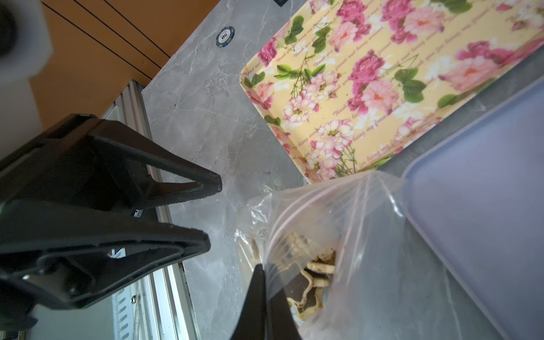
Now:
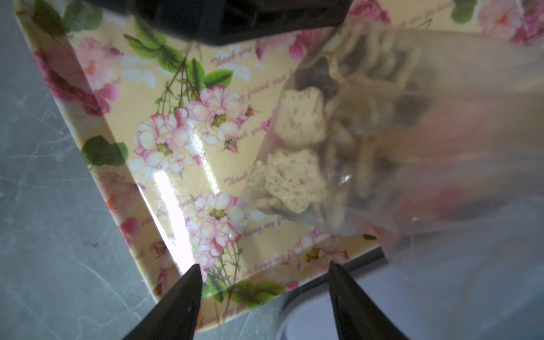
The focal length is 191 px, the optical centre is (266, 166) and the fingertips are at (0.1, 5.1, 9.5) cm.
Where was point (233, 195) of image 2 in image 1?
[340, 119]
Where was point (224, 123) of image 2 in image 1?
[326, 87]
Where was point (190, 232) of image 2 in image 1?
[318, 149]
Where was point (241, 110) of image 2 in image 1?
[334, 77]
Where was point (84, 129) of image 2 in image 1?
[263, 112]
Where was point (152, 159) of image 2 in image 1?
[292, 119]
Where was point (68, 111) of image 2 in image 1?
[258, 107]
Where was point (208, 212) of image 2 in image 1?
[327, 133]
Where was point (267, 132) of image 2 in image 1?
[353, 79]
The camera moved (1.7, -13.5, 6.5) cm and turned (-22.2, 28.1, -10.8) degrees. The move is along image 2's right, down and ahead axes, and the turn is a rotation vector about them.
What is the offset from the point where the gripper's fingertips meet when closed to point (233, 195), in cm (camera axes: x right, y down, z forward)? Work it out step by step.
In image 1: (340, 119)
Lens distortion: small
Corrected for the turn = (340, 119) rotated by (22.2, -28.1, 10.8) degrees = (262, 43)
Disparity in y = 43 - 195 = -152 px
Pixels from centre = 43 - 166 = -123 px
Depth = (focal length · move down - pixels from centre · move ahead) / disparity = (191 · (-13.5) - (-123) · 6.5) / (-152) = (-2578.5 - (-799.5)) / (-152) = -1779 / (-152) = 11.7 cm
Right of the camera = (x - centre x) · depth / focal length = (233 - 266) · 11.7 / 191 = -2.0 cm
Down from the camera = (y - centre y) · depth / focal length = (195 - 166) · 11.7 / 191 = 1.8 cm
From the fingertips = (right, down, depth) - fingertips = (-2.0, 1.8, 11.7) - (0.1, 5.1, 9.5) = (-2.1, -3.3, 2.2) cm
Would closing now pinch that exact spot? no
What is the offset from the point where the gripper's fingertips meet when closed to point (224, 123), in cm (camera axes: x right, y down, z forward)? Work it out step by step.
In image 1: (326, 87)
Lens distortion: small
Corrected for the turn = (326, 87) rotated by (22.2, -28.1, 10.8) degrees = (257, -7)
Disparity in y = -7 - 123 = -130 px
Pixels from centre = -7 - 166 = -173 px
Depth = (focal length · move down - pixels from centre · move ahead) / disparity = (191 · (-13.5) - (-173) · 6.5) / (-130) = (-2578.5 - (-1124.5)) / (-130) = -1454 / (-130) = 11.2 cm
Right of the camera ≈ -2.4 cm
Down from the camera ≈ -2.3 cm
From the fingertips = (right, down, depth) - fingertips = (-2.4, -2.3, 11.2) - (0.1, 5.1, 9.5) = (-2.5, -7.4, 1.7) cm
Would closing now pinch that exact spot? no
